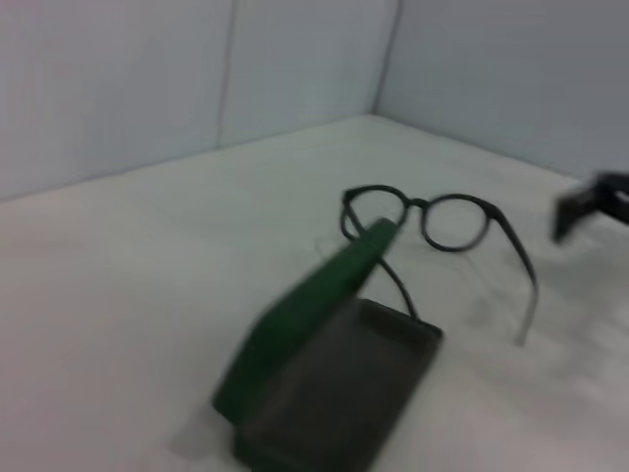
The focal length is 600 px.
Is the gap between the camera and the case @ 324,373 smaller than 27 centimetres?
no
How far apart are point 376,311 and the case @ 324,373 in real space, point to point (centimetres)?
7.6 centimetres
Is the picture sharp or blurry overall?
Blurry
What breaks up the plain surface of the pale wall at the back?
Thin vertical seam lines divide it into smooth panels.
How far off is point 265,301 from point 103,432 (centimetres)?
15.4 centimetres
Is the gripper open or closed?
Can't tell; the gripper isn't clearly visible
